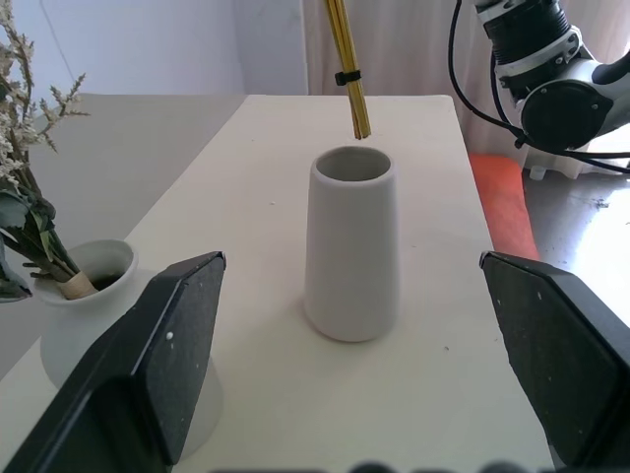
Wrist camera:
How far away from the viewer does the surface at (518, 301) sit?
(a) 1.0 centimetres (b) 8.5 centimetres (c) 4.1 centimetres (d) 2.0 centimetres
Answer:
b
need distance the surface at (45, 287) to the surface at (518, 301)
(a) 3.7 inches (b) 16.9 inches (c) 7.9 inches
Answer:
c
